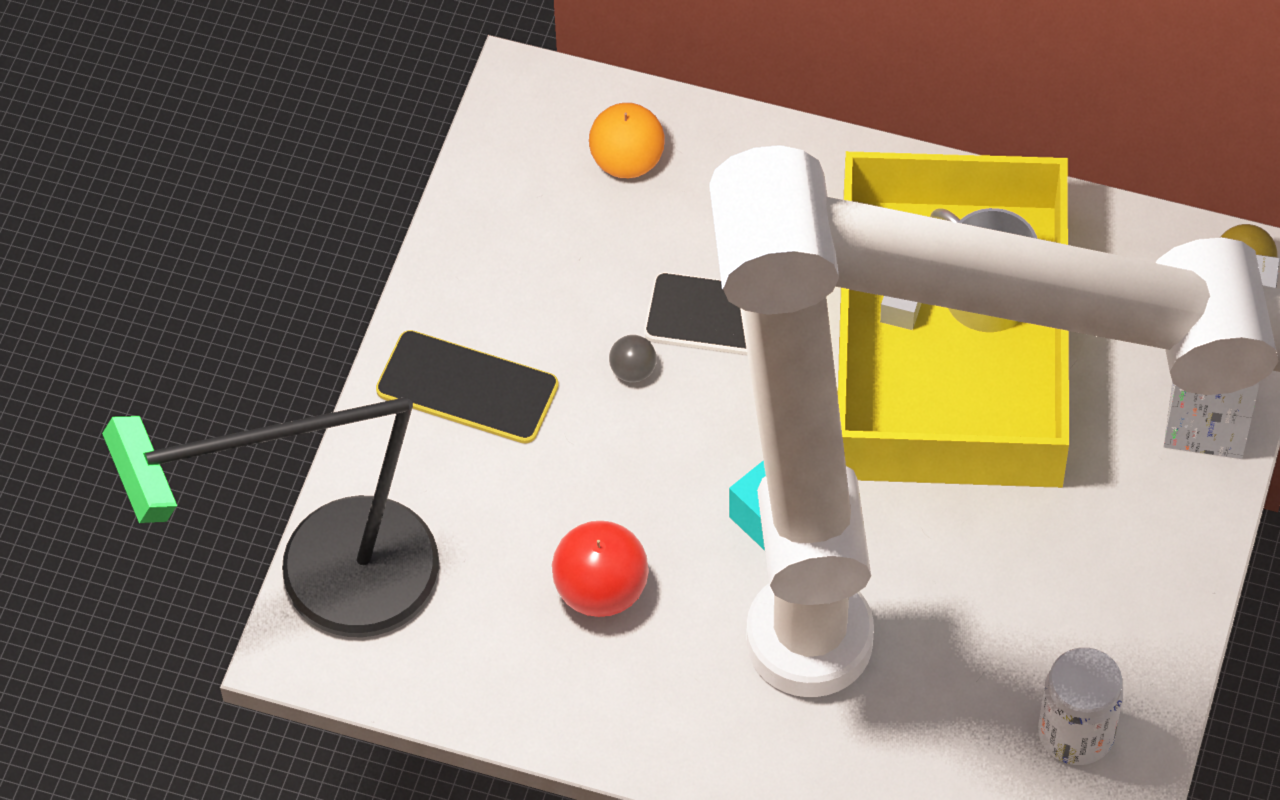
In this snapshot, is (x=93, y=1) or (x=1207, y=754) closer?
(x=1207, y=754)

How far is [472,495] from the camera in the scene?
3.380m

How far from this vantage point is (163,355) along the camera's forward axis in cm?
446.6

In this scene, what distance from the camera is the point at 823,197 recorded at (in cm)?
273.4

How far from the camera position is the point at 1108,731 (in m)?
3.190

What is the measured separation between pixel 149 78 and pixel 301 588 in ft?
4.909

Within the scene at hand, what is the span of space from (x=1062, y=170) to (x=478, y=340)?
0.548 m

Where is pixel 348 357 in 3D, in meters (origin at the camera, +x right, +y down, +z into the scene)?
(-0.339, -0.049, 4.460)

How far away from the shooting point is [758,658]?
325.7 cm

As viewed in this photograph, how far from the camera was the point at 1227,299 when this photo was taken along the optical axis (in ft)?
9.453

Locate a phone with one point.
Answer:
(468, 386)

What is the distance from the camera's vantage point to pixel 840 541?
3.085 m

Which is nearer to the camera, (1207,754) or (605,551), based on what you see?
(605,551)

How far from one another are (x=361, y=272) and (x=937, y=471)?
1.319 m

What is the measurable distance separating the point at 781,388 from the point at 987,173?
670 millimetres

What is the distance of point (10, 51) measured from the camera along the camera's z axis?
4.696m

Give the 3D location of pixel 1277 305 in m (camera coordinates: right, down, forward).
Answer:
(0.484, -0.072, 2.911)

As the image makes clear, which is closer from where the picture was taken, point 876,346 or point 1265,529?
point 876,346
